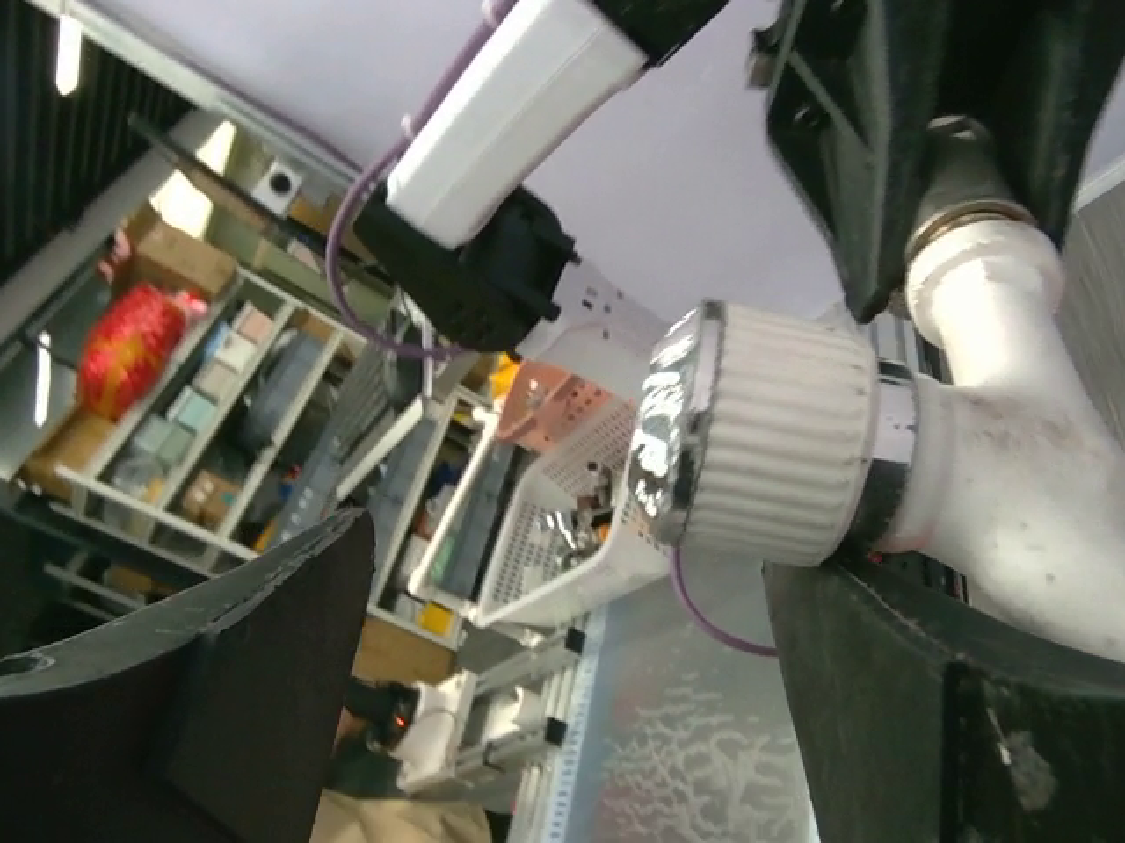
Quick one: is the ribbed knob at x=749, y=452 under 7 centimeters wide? yes
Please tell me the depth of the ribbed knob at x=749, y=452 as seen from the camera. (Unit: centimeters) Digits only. 9.7
